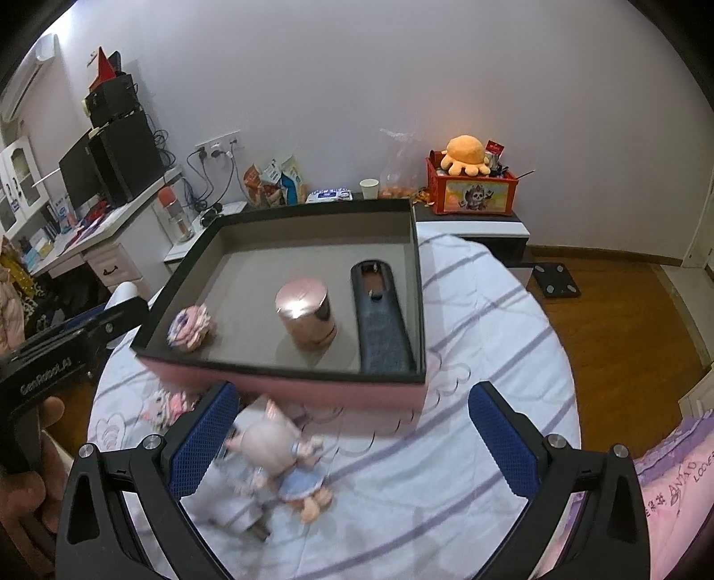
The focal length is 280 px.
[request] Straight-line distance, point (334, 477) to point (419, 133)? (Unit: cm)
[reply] Somewhere around 115.0 cm.
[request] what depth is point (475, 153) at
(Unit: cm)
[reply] About 80.5 cm.
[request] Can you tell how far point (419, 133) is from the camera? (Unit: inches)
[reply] 36.5 in or so.
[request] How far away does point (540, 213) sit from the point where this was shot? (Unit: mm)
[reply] I'd say 1118 mm.
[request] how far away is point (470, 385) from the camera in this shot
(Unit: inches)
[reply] Approximately 8.3 in.
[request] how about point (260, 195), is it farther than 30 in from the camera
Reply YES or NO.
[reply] YES
